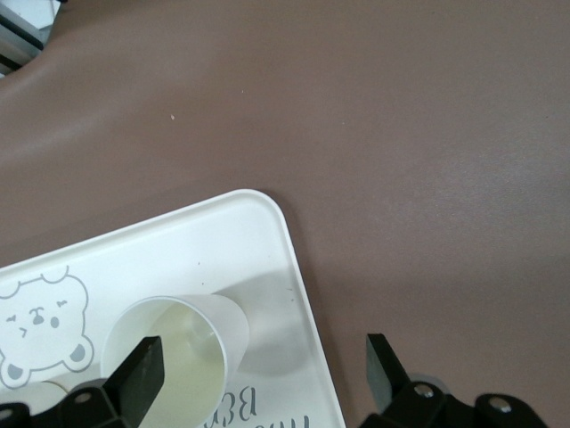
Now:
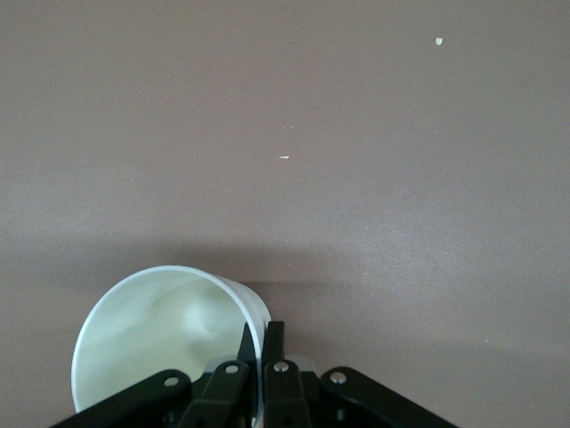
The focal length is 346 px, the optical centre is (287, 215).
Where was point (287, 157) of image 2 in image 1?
out of view
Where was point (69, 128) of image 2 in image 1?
[466, 98]
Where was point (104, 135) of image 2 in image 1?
[502, 90]
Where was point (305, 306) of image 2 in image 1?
out of view
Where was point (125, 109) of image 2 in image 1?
[510, 62]
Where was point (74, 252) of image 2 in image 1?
[528, 195]
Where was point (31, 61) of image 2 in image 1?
[400, 58]
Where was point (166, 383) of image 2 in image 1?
on the gripper
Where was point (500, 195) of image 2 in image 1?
out of view
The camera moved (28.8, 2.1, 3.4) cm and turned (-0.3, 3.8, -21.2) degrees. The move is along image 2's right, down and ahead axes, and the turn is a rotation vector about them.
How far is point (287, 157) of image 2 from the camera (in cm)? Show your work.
Same point in image 1: out of view, so can't triangulate
Depth by eye ≈ 22.0 cm
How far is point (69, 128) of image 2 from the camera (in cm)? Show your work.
Same point in image 1: (466, 98)
Lens distortion: small
Without the rotation = (466, 98) rotated by (0.3, -3.8, 21.2) degrees = (468, 166)
Shift in x = 468 - 69 = 399 px
Pixels from centre = 468 - 287 = 181 px
Depth = (focal length * move right - pixels from centre * move ahead) / shift = (346 * 28.8 - 181 * 3.4) / 399 = (9964.8 - 615.4) / 399 = 9349.4 / 399 = 23.4 cm
